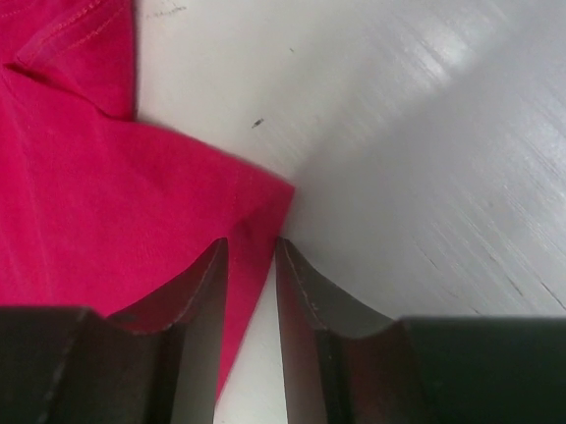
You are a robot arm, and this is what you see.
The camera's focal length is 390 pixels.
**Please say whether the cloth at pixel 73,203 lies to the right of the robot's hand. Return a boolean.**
False

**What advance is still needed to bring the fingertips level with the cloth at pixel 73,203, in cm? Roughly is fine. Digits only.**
4

